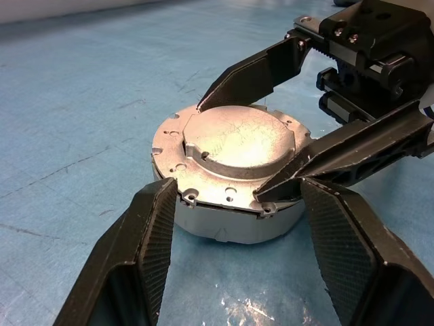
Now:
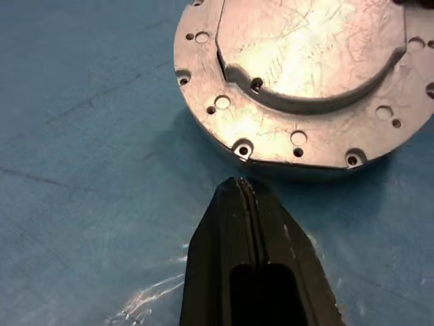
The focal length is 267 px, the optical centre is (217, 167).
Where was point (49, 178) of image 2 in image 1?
[26, 228]
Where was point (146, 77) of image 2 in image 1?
[113, 150]
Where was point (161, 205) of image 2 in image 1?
hidden
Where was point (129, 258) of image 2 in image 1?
hidden
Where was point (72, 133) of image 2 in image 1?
[49, 193]
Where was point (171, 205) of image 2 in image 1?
hidden
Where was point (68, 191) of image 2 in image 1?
[40, 238]
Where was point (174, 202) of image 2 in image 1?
hidden
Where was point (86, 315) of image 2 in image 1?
out of view
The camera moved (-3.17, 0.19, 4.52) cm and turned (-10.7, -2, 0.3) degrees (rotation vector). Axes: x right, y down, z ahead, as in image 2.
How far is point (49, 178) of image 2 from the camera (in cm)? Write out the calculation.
In image 1: (26, 228)
Lens distortion: small
With the camera's turn undone = (26, 228) rotated by (10.7, 2, -0.3) degrees = (44, 177)
Parallax in x = 44 - 49 = -5 px, too small to triangulate
Estimated depth ≈ 11.5 cm
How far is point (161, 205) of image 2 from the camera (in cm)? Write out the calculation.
In image 1: hidden, so can't triangulate
Estimated depth ≈ 10.6 cm
